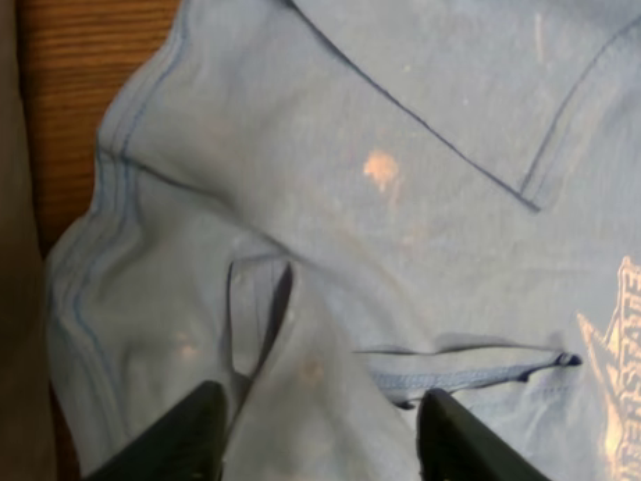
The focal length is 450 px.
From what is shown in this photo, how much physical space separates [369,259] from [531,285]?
0.074 meters

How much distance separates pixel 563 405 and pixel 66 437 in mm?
203

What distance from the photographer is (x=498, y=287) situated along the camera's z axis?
190mm

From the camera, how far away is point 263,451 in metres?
0.174

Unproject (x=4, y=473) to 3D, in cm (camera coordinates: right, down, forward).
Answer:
(-8.5, 6.3, 12.1)

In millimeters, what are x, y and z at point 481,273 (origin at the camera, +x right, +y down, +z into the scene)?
(68, 14, 188)

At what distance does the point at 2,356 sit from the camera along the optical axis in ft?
0.398

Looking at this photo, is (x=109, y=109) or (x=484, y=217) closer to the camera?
(x=109, y=109)

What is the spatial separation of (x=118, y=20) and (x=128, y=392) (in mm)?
135

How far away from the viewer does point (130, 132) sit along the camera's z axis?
0.536ft

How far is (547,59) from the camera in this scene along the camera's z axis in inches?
7.49

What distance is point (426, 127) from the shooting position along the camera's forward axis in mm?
183

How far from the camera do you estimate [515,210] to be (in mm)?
190

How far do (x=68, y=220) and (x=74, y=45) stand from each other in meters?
0.062

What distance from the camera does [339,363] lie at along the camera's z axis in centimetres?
17.9

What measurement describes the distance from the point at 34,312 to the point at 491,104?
18.2cm

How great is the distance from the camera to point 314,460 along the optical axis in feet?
0.585

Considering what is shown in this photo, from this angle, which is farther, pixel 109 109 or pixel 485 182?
pixel 485 182

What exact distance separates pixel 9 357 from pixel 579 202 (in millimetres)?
217

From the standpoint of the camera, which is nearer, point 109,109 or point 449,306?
point 109,109

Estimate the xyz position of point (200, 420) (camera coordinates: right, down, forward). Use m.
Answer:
(-0.020, 0.031, 0.077)
